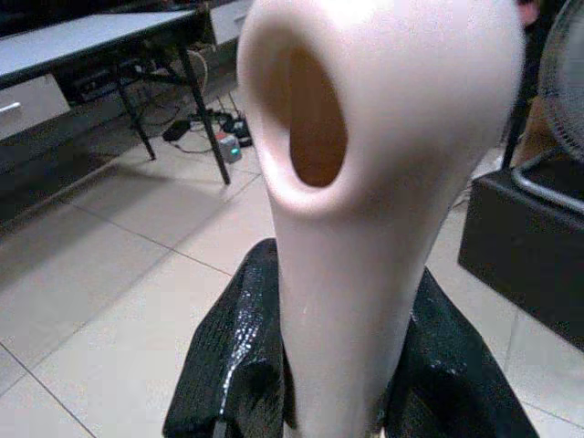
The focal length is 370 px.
Please tell me the depth of the spot at pixel (553, 365) as seen from the camera.
Answer:
78.6 centimeters.
Work out how far the spot at pixel (399, 355) is from the spot at pixel (526, 319).
Answer:
98.1 centimeters.
What distance separates the spot at pixel (519, 337) from the spot at pixel (73, 321)?
Answer:
115.9 centimeters.
Let me know the depth of the spot at pixel (399, 355).
Answer:
6.2 centimeters.
For this image, determine the depth of the spot at pixel (236, 298).
Answer:
6.6 centimeters.
How far is the spot at pixel (553, 365) away from the spot at pixel (253, 253)?
Answer:
94.5 centimeters.
